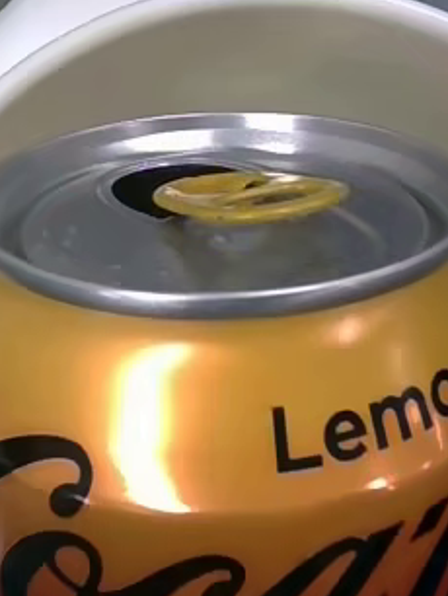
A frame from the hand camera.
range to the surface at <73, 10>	42.7 centimetres.
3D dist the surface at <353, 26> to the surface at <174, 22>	4.3 centimetres.
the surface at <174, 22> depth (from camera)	17.9 centimetres.
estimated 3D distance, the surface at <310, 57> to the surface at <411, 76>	2.7 centimetres.
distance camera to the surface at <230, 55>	19.7 centimetres.
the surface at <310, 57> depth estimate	19.9 centimetres.
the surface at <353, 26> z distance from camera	18.2 centimetres.
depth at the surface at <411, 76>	19.6 centimetres.
